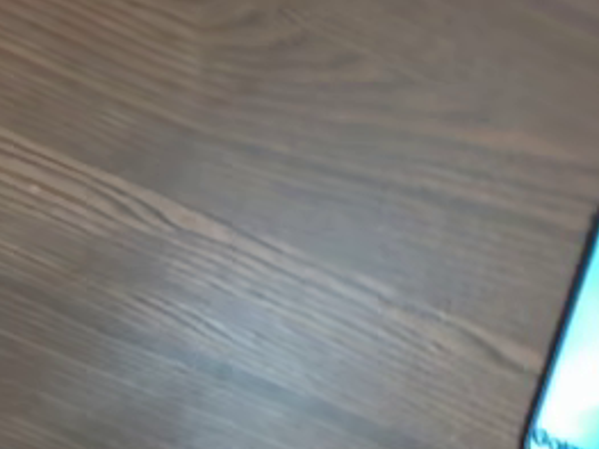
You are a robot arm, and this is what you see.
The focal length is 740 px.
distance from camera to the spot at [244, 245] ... 399 millimeters
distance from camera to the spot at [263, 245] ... 402 millimeters
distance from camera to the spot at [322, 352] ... 398 millimeters
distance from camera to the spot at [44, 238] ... 375 millimeters
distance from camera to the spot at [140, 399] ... 370 millimeters
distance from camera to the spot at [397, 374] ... 406 millimeters
